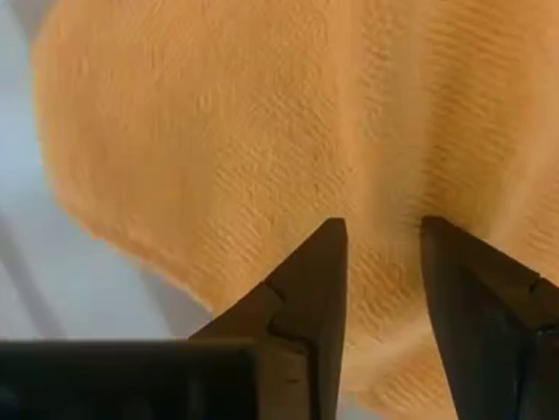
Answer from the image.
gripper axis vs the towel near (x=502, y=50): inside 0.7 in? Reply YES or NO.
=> NO.
